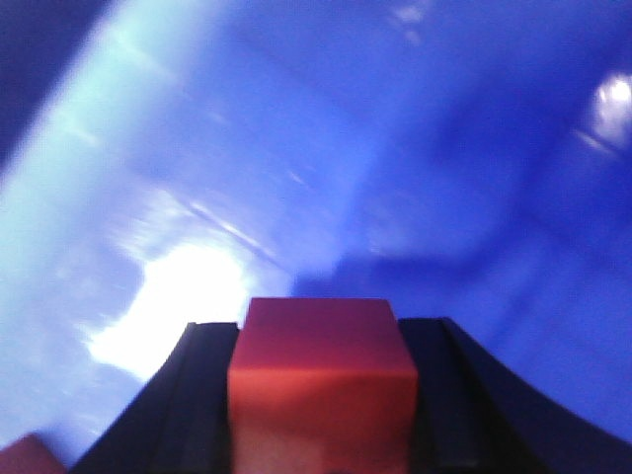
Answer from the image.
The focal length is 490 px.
Q1. Give me the depth of the red cube at x=321, y=379. Report lengths in cm. Format: JSON
A1. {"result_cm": 9}

Q2. How much is the distance from the point at x=629, y=387 to the red cube at x=321, y=379 in cm? Format: JSON
A2. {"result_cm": 14}

Q3. So how far away from us is the point at x=350, y=453 in this picture in cm? Format: JSON
A3. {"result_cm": 9}

Q4. Guess how far the point at x=18, y=302 is from the lens. Report lengths in cm. Format: JSON
A4. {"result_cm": 19}

